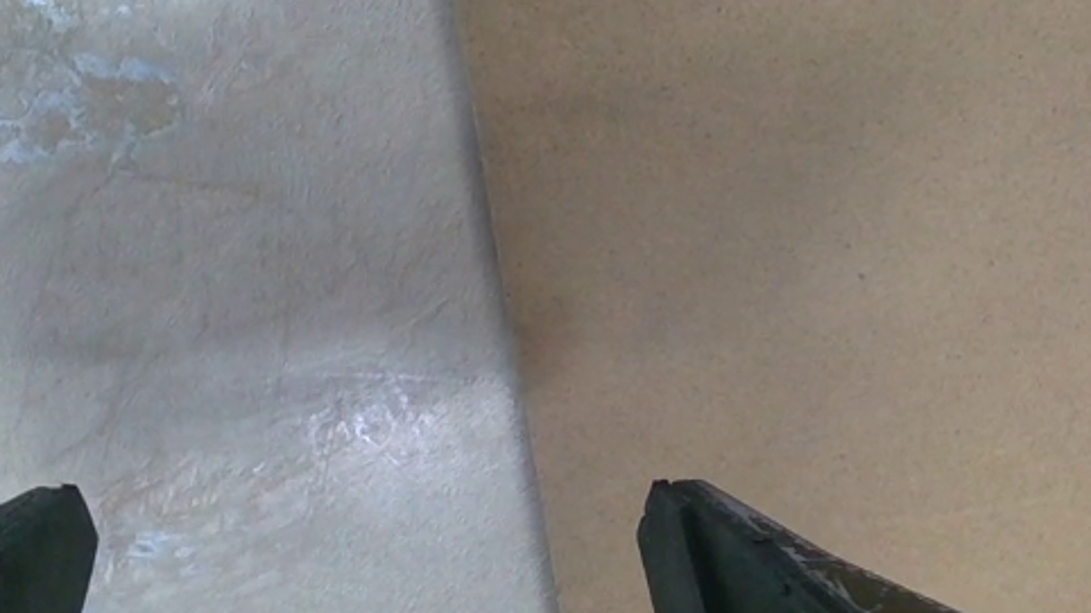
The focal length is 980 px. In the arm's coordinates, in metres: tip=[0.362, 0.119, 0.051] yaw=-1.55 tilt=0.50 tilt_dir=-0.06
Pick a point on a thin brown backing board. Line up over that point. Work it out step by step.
Thin brown backing board: at (917, 48)
Where the gripper would land: (371, 411)
Error right in the picture: about 0.093 m
Error up in the picture: about 0.066 m
Picture right, in the arm's axes = (cos(yaw), sin(yaw)) = (cos(-1.55), sin(-1.55)) = (0.021, -1.000)
Picture up, in the arm's axes = (-sin(yaw), cos(yaw)) = (1.000, 0.021)
Move = error right * picture right + error up * picture up = 0.093 * (0.021, -1.000) + 0.066 * (1.000, 0.021) = (0.068, -0.092) m
New position = tip + move = (0.362, 0.119) + (0.068, -0.092) = (0.430, 0.027) m
Length of the move = sqrt(0.068^2 + (-0.092)^2) = 0.114 m
Lined up already (within 0.02 m)? 0.114 >= 0.02, so no
